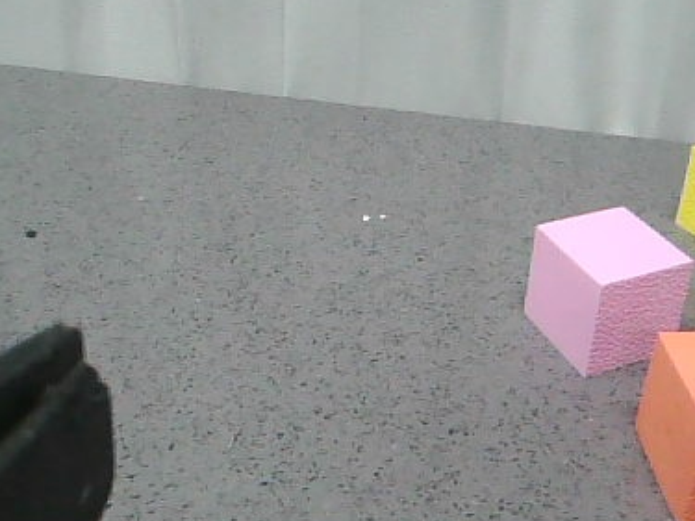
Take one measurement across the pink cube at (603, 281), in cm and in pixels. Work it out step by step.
Actual span ≈ 8.1 cm
Endpoints: (549, 336), (655, 230)
Span in pixels = √((655 - 549)² + (336 - 230)²) = 150 px
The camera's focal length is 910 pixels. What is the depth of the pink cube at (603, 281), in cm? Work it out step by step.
Depth = focal length × actual span / span in pixels = 910 × 8.1 / 150 = 49.1 cm
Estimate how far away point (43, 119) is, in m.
0.693
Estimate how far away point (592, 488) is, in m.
0.409
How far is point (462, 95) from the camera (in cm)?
75.4
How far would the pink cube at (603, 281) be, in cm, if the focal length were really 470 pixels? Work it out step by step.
Depth = focal length × actual span / span in pixels = 470 × 8.1 / 150 = 25.4 cm
